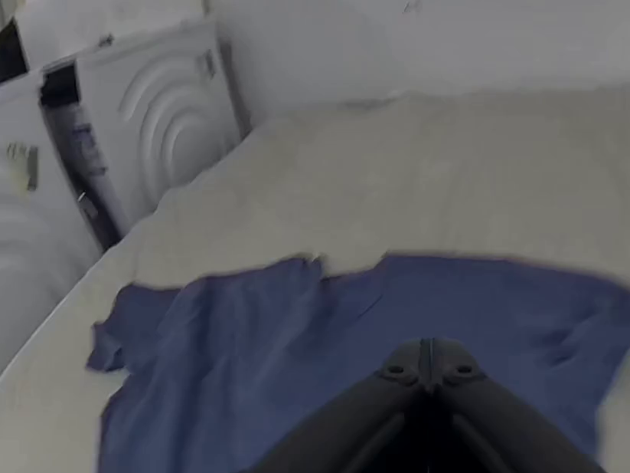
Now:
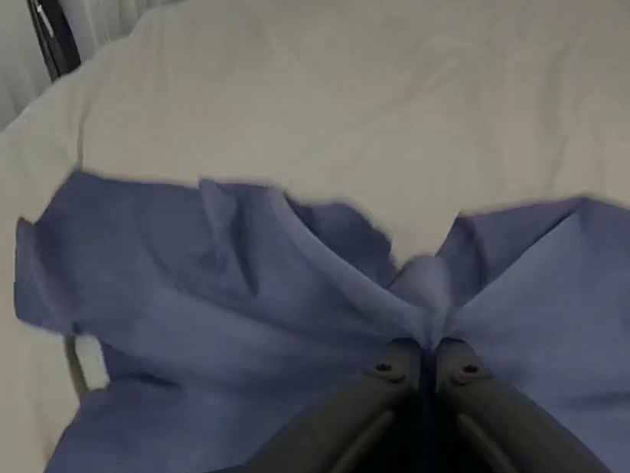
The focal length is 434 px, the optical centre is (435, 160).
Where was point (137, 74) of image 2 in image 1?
[165, 239]
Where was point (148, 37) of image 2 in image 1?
[169, 212]
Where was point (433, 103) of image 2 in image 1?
[361, 223]
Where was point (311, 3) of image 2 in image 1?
[283, 168]
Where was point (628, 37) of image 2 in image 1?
[535, 128]
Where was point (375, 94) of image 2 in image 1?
[323, 225]
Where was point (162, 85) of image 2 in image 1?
[183, 244]
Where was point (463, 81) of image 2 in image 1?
[385, 203]
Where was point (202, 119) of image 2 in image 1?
[212, 262]
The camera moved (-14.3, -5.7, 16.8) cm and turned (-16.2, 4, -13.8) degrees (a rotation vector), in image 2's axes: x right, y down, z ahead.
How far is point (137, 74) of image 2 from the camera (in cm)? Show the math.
Match in image 1: (165, 239)
Lens distortion: too large to triangulate
Depth ≈ 41.9 cm
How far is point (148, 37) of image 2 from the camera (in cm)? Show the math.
Match in image 1: (169, 212)
Lens distortion: too large to triangulate
Depth ≈ 48.7 cm
